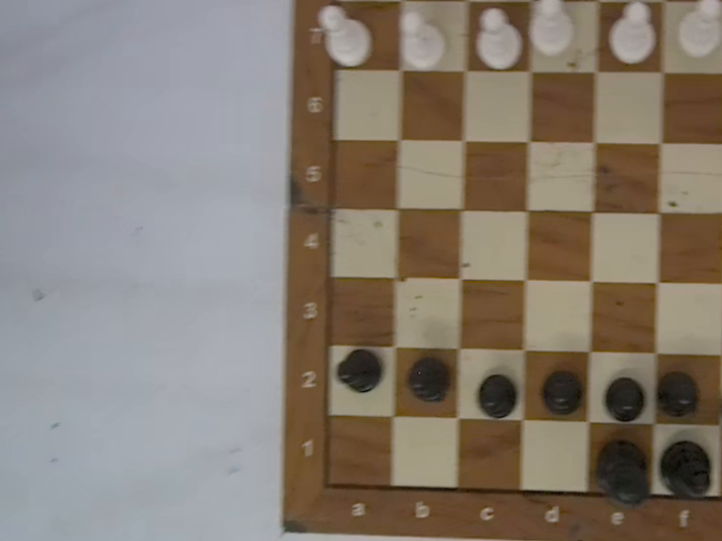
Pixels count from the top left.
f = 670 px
I wonder if the square wooden chessboard located at [584, 520] is further away from the camera than the spot at [254, 369]. no
Answer this for the image: the spot at [127, 435] closer to the camera than the spot at [491, 463]? no
From the camera's viewpoint, is the spot at [568, 465] closer in than the spot at [106, 338]? yes
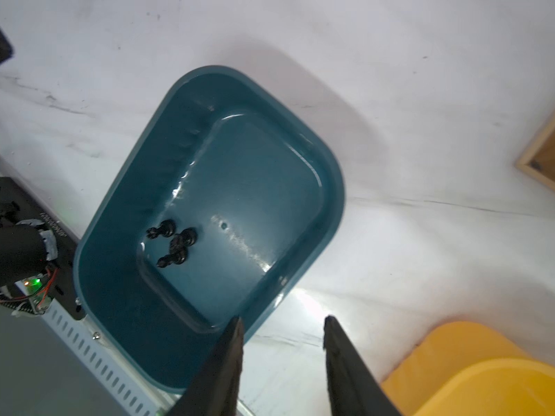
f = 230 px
I wonder if the yellow tray located at [497, 378] is further away from the camera than the spot at [96, 397]. no
Answer this for the image: the spot at [42, 272] closer to the camera than the spot at [248, 296]? no
From the camera's viewpoint, is the spot at [99, 117] closer in than the spot at [61, 378]? yes
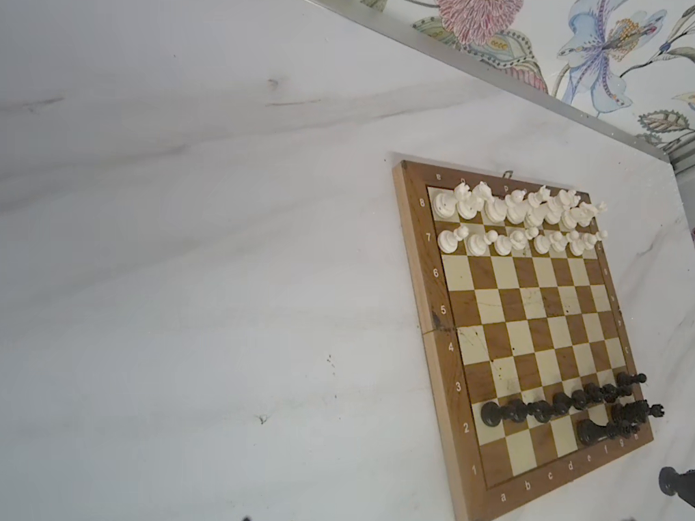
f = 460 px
I wonder if the board located at [534, 317] is further away from the camera than the spot at [631, 79]. no
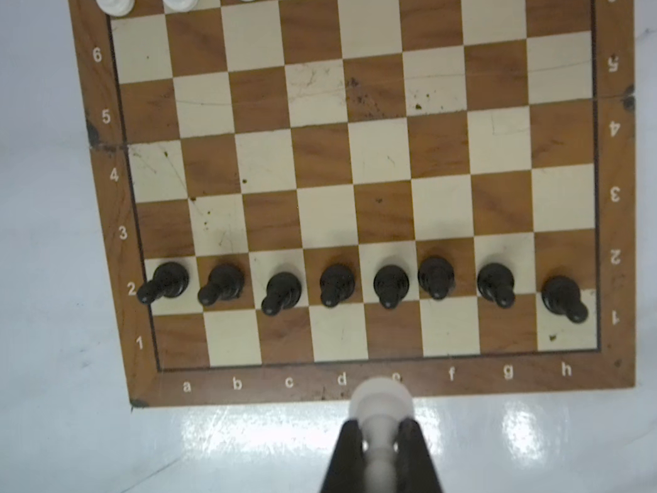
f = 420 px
I wonder if the spot at [344, 158] is further away from the camera than the white pawn located at [381, 401]. yes
